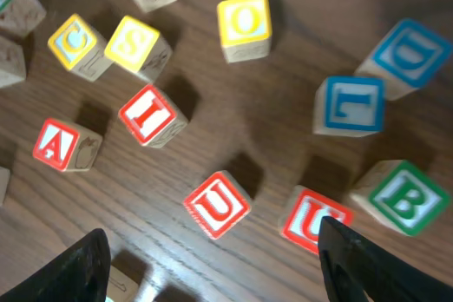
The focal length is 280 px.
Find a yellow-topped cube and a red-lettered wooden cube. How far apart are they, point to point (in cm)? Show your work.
Yellow-topped cube: at (75, 42), depth ≈ 19.4 cm
Red-lettered wooden cube: at (217, 205), depth ≈ 16.7 cm
Gap across the image ≈ 14.4 cm
Depth gap = 19.4 − 16.7 = 2.7 cm
Straight-line distance = √(gap across the image² + depth gap²) = √(14.4² + 2.7²) = 14.7 cm
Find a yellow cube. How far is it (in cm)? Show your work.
Position in the image: (244, 11)
Edges: (219, 31), (271, 24)
Size in pixels = √((271 − 219)² + (31 − 24)²) = 52 px
True size ≈ 3.1 cm
Depth = focal length × true size / size in pixels = 280 × 3.1 / 52 = 16.7 cm
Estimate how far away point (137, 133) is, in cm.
18.0
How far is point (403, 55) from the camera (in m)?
0.153
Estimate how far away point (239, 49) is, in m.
0.179
